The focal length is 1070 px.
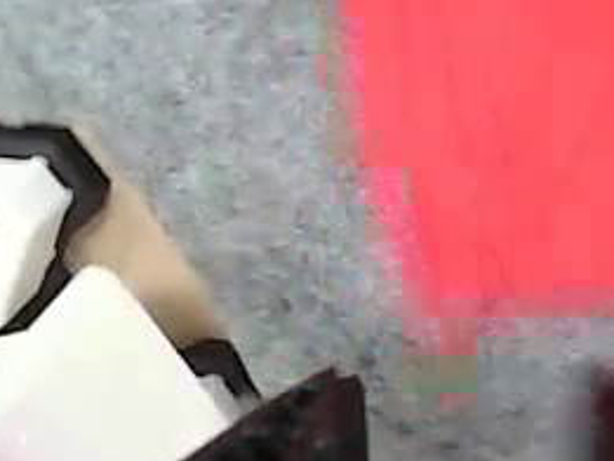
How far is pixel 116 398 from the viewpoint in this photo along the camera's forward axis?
0.20 metres

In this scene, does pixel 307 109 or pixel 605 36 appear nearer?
pixel 605 36

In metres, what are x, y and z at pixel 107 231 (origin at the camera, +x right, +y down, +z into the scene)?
(-0.039, 0.000, 0.216)

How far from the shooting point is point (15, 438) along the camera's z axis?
7.08 inches

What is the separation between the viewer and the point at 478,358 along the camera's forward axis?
0.20m

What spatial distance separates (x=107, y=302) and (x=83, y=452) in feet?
0.09

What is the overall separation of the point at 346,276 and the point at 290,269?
11mm

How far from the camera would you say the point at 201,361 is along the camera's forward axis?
0.723ft

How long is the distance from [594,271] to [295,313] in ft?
0.20

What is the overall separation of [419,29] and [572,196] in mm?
37

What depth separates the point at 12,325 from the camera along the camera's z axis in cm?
21.6

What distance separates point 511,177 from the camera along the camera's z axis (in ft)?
0.57

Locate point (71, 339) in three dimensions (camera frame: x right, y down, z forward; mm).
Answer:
(-41, 19, 194)

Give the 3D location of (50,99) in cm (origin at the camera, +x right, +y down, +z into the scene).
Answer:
(-4.6, -2.3, 20.1)

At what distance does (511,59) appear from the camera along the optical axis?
16.6 centimetres

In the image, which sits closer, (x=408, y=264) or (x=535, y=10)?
(x=535, y=10)

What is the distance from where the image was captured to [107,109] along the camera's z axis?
0.650ft

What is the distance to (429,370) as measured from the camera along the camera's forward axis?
0.675 feet

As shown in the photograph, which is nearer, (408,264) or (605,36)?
(605,36)

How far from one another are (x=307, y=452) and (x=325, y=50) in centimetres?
7.8

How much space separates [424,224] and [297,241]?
26 millimetres
